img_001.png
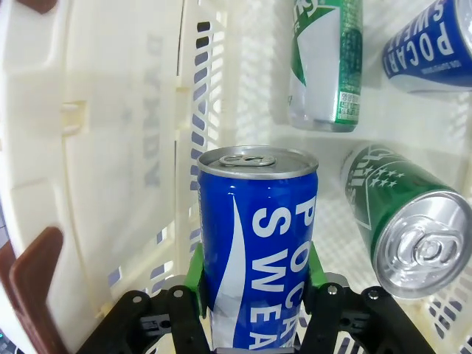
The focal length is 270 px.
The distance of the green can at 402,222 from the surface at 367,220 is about 0.8 in.
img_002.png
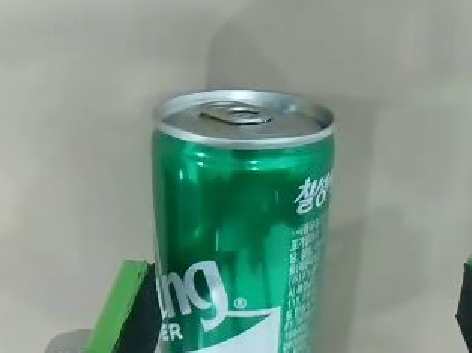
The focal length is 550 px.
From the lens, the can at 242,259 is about 5.6 in away.
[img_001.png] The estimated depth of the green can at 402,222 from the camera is 3.5 in.
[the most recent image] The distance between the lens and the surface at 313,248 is 6.0 in.
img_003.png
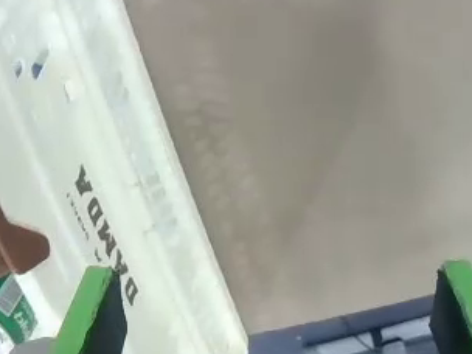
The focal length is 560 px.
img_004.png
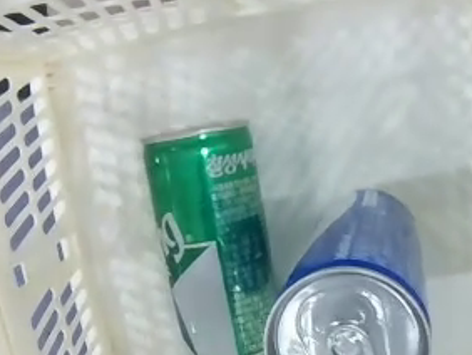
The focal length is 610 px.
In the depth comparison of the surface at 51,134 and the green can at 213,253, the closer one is the green can at 213,253.
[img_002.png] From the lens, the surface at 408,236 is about 7.3 in away.
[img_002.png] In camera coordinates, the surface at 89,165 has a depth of 7.8 in.
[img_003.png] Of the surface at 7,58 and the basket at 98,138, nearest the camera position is the surface at 7,58.
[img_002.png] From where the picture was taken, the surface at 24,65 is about 7.4 in away.
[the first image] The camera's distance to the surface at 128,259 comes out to 4.7 in.
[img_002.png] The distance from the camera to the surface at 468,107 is 6.5 in.
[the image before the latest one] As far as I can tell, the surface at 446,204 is 14.9 in from the camera.
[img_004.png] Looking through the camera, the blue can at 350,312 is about 6.9 in away.
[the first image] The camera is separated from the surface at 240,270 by 4.0 in.
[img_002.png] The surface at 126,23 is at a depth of 6.9 in.
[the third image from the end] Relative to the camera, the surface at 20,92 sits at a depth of 7.6 in.
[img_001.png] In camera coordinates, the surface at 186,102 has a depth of 5.9 in.
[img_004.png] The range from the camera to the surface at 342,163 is 11.7 in.
